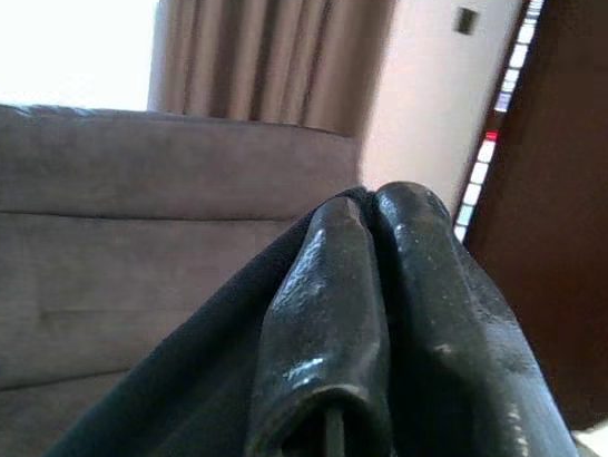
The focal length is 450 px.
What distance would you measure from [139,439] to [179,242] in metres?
0.86

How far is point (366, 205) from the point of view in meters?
0.10

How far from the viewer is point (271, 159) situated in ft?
3.12

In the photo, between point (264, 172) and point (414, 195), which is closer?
point (414, 195)

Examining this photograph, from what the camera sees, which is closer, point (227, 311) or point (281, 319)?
point (281, 319)

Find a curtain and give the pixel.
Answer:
[265,45]

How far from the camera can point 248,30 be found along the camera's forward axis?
3.788 feet

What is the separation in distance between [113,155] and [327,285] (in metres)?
0.89

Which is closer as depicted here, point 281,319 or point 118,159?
point 281,319

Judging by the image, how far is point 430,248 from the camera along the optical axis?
0.07 meters

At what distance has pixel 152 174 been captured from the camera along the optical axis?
886mm

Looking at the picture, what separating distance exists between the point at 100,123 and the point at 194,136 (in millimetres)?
171

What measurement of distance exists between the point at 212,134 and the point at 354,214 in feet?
2.79

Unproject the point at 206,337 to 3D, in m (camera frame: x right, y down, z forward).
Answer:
(-0.020, 0.022, 0.093)

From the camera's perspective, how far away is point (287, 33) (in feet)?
4.03

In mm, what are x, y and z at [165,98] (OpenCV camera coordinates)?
(-351, -328, 1147)

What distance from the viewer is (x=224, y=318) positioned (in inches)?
3.69

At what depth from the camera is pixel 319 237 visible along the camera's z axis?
0.08 m
